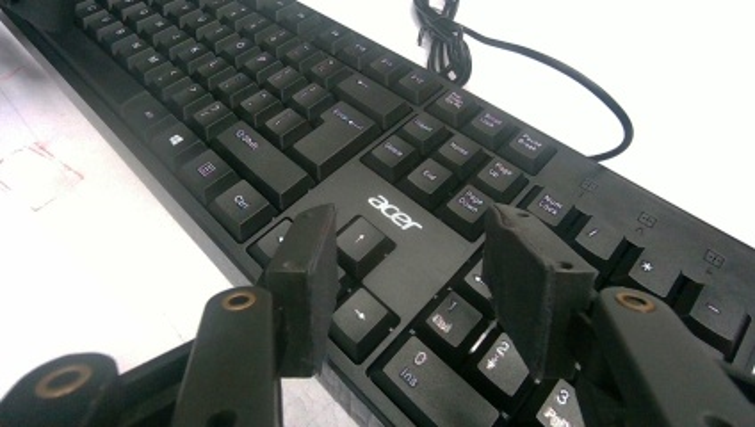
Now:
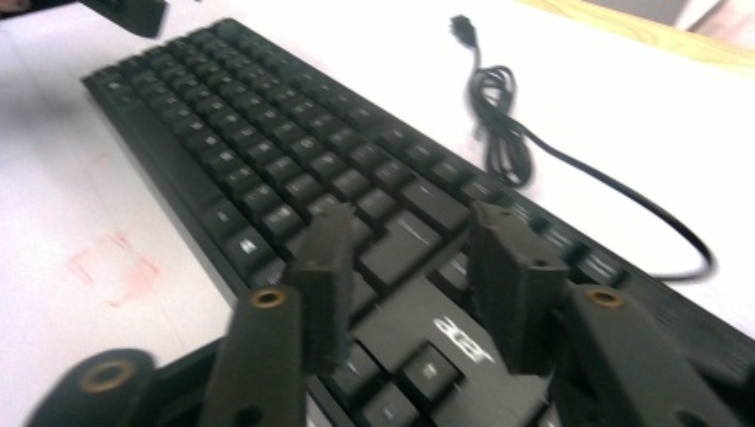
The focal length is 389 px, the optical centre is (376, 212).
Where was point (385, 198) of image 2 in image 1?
[320, 90]
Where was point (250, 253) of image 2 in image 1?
[176, 145]
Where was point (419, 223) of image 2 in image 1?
[355, 112]
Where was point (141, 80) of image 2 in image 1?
out of view
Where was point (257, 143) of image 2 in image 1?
[187, 46]
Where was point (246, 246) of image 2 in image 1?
[175, 140]
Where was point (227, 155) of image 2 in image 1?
[154, 58]
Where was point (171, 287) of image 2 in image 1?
[99, 190]
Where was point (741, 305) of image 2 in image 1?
[660, 182]
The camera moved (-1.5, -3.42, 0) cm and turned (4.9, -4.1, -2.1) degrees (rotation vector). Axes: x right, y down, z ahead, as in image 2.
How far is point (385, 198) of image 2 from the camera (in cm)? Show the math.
Same point in image 1: (320, 90)
Lens distortion: small
With the camera's turn undone = (320, 90) rotated by (-4.9, 4.1, 2.1) degrees = (353, 125)
Parallax in y = 125 − 198 = -73 px
Pixels from centre = 125 − 212 = -87 px
Depth = (focal length × move down − pixels from centre × move ahead) / parallax = (389 × (-3.42) − (-87) × 0) / (-73) = (-1330.38 − 0) / (-73) = -1330.38 / (-73) = 18.2 cm
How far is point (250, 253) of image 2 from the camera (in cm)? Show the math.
Same point in image 1: (176, 145)
Lens distortion: small
With the camera's turn undone = (176, 145) rotated by (-4.9, 4.1, 2.1) degrees = (214, 174)
Parallax in y = 174 − 253 = -79 px
Pixels from centre = 174 − 212 = -38 px
Depth = (focal length × move down − pixels from centre × move ahead) / parallax = (389 × (-3.42) − (-38) × 0) / (-79) = (-1330.38 − 0) / (-79) = -1330.38 / (-79) = 16.8 cm
